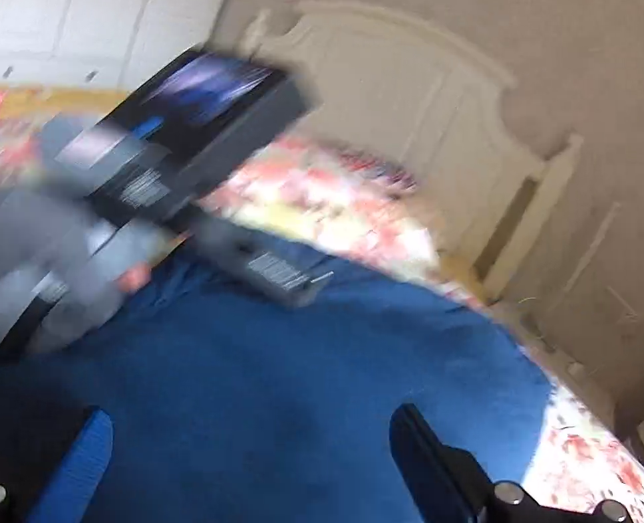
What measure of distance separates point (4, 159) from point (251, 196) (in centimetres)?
28.3

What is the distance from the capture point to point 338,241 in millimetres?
525

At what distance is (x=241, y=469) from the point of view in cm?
12.2

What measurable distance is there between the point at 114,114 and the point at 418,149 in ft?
4.172

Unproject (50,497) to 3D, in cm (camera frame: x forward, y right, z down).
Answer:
(5.7, -5.2, 4.6)

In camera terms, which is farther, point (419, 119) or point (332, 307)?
point (419, 119)

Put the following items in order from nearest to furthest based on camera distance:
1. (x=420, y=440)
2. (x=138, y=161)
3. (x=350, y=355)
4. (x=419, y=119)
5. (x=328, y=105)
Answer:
(x=420, y=440) → (x=138, y=161) → (x=350, y=355) → (x=419, y=119) → (x=328, y=105)

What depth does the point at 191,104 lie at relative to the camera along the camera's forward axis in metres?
0.168

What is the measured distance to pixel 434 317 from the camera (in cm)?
26.5

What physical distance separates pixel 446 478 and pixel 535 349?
1060 millimetres

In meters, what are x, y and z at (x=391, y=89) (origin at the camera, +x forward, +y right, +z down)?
(1.366, 0.264, -0.613)

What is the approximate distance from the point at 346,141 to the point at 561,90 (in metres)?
0.812

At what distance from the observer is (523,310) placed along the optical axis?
1149 mm

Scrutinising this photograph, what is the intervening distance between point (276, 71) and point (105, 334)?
0.470 feet

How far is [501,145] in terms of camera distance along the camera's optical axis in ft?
3.784

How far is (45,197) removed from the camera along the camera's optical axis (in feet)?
0.423

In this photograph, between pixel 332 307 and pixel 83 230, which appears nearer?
pixel 83 230

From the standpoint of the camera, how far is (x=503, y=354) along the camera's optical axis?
0.261 metres

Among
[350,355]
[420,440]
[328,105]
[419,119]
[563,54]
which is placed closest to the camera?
[420,440]

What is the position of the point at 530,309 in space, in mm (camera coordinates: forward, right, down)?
(1140, 645, 128)

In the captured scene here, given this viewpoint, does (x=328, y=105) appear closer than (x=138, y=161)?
No

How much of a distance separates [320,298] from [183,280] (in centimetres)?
7.6

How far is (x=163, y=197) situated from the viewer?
5.92 inches
